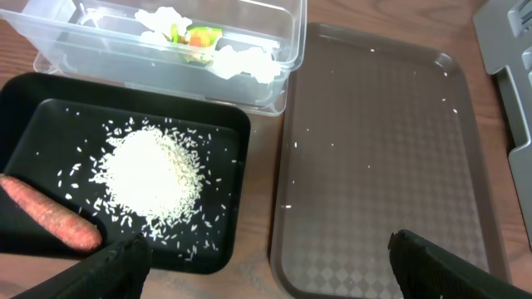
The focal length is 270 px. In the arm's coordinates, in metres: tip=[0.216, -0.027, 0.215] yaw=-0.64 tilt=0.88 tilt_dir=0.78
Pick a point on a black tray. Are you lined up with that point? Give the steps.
Black tray: pixel (24, 95)
Going straight down, the gripper lands at: (230, 259)
Offset right in the image ~ -0.251 m
Offset up in the image ~ 0.175 m
Image right, in the arm's axes = (cos(yaw), sin(yaw)) = (cos(-0.64), sin(-0.64)) = (0.802, -0.597)
Image up, in the arm's axes = (-sin(yaw), cos(yaw)) = (0.597, 0.802)
Move = offset right * image right + offset up * image up = -0.251 * (0.802, -0.597) + 0.175 * (0.597, 0.802) = (-0.097, 0.290) m
Goal = tip + move = (0.216, -0.027) + (-0.097, 0.290) = (0.119, 0.263) m
Length of the move = sqrt((-0.097)**2 + 0.290**2) = 0.306 m
Lined up (within 0.02 m)? 0.306 >= 0.02, so no
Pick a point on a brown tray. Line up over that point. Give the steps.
Brown tray: pixel (375, 166)
Going straight down, the gripper lands at: (230, 259)
Offset right in the image ~ 0.193 m
Offset up in the image ~ 0.123 m
Image right, in the arm's axes = (cos(yaw), sin(yaw)) = (cos(-0.64), sin(-0.64)) = (0.802, -0.597)
Image up, in the arm's axes = (-sin(yaw), cos(yaw)) = (0.597, 0.802)
Move = offset right * image right + offset up * image up = 0.193 * (0.802, -0.597) + 0.123 * (0.597, 0.802) = (0.228, -0.017) m
Goal = tip + move = (0.216, -0.027) + (0.228, -0.017) = (0.444, -0.044) m
Length of the move = sqrt(0.228**2 + (-0.017)**2) = 0.229 m
Already lined up (within 0.02 m)? 0.229 >= 0.02, so no
